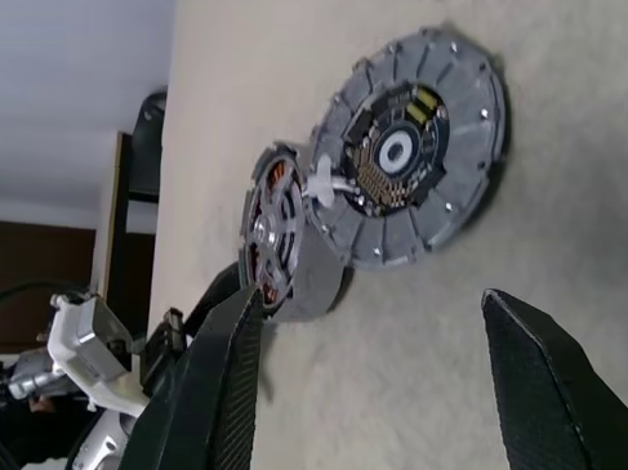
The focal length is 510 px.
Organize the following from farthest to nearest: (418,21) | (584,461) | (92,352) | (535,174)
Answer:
1. (92,352)
2. (418,21)
3. (535,174)
4. (584,461)

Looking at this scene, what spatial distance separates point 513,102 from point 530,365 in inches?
3.93

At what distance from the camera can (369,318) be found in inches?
8.59

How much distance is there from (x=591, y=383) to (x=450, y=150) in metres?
0.10

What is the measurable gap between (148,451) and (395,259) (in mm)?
131

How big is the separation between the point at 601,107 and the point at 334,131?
11.0cm

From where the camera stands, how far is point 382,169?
0.19m

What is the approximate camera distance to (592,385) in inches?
2.94

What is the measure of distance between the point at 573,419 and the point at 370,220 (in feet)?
0.43

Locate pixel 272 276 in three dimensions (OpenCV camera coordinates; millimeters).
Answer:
(-21, 21, 258)

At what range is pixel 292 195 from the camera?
0.807 ft

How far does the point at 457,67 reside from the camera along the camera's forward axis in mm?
168

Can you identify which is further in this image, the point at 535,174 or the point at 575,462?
the point at 535,174

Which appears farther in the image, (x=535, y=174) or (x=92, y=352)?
(x=92, y=352)

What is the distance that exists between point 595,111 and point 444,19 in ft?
0.26

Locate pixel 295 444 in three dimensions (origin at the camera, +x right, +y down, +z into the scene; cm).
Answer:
(-0.9, 11.0, 26.7)

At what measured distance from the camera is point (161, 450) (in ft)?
0.21

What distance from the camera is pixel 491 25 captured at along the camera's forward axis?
0.17 meters

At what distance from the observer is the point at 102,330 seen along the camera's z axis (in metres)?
0.30

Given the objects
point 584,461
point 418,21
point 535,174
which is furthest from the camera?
point 418,21

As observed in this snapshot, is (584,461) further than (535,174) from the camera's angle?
No

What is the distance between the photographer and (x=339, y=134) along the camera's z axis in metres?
0.21

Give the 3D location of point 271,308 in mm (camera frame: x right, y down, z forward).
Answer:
(-21, 36, 255)
